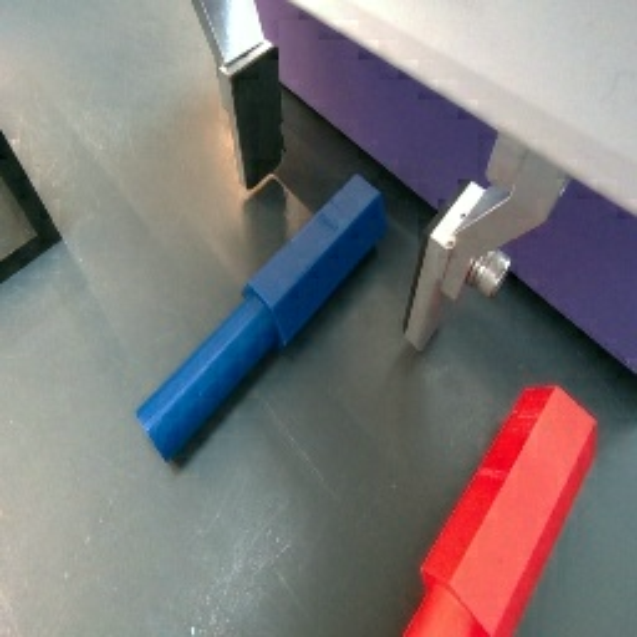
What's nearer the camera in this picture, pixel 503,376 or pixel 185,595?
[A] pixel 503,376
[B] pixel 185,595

[B]

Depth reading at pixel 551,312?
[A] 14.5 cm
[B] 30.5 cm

[A]

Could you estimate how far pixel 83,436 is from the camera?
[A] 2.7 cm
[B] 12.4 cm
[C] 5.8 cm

[B]

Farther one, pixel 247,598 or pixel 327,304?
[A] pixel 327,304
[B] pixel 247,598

[A]

